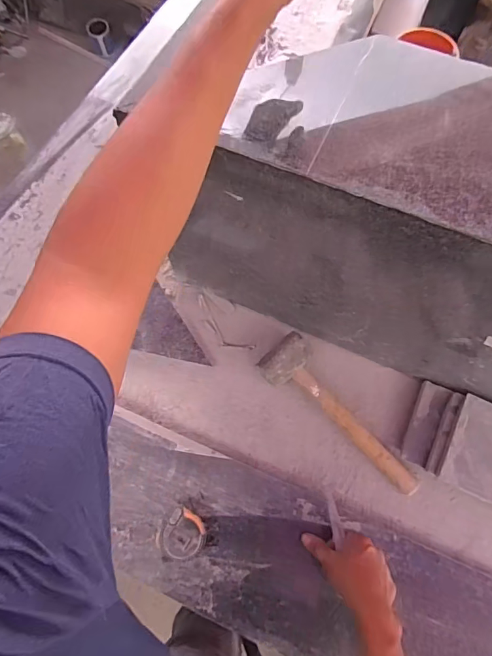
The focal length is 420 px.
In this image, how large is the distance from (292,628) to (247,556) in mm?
118

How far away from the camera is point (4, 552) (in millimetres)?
168

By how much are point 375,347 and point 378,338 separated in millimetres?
36

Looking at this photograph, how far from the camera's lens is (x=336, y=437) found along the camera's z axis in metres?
0.737

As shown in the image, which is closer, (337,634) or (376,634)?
(376,634)

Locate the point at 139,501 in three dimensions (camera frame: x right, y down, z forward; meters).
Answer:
(-0.175, 0.285, 0.685)

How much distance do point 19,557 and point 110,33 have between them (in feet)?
8.745

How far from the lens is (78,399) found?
21.4 centimetres

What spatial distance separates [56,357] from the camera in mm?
216

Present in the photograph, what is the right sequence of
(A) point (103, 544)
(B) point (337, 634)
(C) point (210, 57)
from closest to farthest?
(A) point (103, 544) → (C) point (210, 57) → (B) point (337, 634)

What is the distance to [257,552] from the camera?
66.1 cm

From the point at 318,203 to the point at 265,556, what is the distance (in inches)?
21.28

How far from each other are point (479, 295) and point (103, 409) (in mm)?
413

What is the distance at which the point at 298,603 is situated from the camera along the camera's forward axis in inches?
25.21

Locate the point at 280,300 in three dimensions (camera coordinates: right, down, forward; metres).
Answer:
(0.059, -0.047, 0.711)

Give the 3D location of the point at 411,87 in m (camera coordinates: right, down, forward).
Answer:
(0.179, -0.260, 0.450)

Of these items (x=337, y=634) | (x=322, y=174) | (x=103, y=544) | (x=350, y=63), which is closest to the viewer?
(x=103, y=544)

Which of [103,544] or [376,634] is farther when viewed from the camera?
[376,634]

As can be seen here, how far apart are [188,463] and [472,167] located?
0.584m

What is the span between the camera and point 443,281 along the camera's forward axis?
1.539 feet

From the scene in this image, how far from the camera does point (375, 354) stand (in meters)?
0.735

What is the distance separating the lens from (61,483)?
0.199 metres

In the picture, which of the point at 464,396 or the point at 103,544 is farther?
the point at 464,396
